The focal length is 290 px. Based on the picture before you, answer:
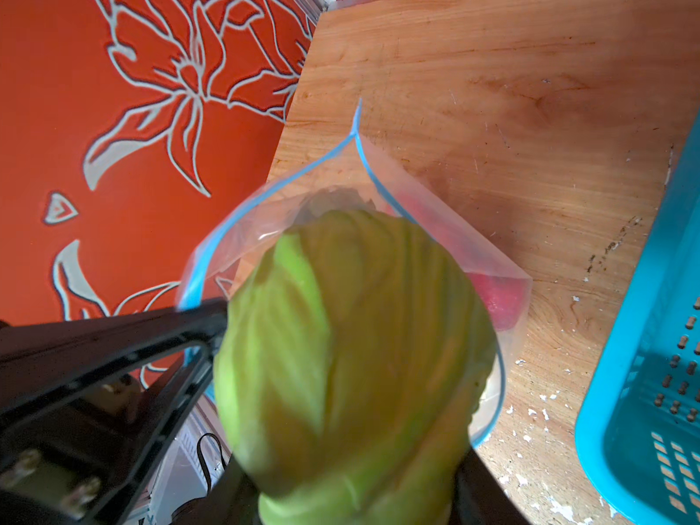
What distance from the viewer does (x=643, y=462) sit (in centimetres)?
18.5

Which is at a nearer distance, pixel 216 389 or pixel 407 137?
pixel 216 389

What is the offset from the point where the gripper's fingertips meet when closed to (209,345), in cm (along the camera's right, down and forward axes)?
(-5.4, -1.8, 1.8)

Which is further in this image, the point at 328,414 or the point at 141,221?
the point at 141,221

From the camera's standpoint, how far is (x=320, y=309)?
0.070 m

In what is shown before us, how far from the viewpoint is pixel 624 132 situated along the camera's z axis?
263 millimetres

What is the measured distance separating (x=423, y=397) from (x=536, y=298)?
275 millimetres

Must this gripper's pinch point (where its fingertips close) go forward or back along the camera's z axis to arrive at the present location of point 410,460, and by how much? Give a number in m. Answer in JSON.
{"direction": "back", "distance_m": 0.030}

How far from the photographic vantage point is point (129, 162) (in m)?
0.457

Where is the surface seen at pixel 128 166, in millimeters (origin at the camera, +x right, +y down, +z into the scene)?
(-341, -139, 457)

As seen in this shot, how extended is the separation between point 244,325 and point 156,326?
52mm

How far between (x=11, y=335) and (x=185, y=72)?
0.500m

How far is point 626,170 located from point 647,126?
0.128 feet

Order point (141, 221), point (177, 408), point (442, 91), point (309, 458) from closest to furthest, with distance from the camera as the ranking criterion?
1. point (309, 458)
2. point (177, 408)
3. point (442, 91)
4. point (141, 221)

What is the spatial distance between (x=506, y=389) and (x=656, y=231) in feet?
0.607

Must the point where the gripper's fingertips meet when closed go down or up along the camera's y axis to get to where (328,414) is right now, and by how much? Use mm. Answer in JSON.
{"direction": "up", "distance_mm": 17}

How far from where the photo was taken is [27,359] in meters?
0.098

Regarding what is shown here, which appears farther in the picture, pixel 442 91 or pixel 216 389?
pixel 442 91

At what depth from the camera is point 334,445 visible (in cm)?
6.4

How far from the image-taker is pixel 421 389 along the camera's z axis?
69mm

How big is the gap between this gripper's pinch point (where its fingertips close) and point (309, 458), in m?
0.035

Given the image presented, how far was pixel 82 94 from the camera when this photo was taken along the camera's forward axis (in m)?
0.397

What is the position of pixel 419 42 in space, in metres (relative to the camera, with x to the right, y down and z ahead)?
(0.100, -0.295, 0.410)

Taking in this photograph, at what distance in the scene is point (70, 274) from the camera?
0.449 meters

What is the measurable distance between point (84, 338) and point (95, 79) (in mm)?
469

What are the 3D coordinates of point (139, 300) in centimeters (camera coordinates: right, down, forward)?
(-37.0, 6.2, 52.9)

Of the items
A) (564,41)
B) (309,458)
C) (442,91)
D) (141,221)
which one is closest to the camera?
(309,458)
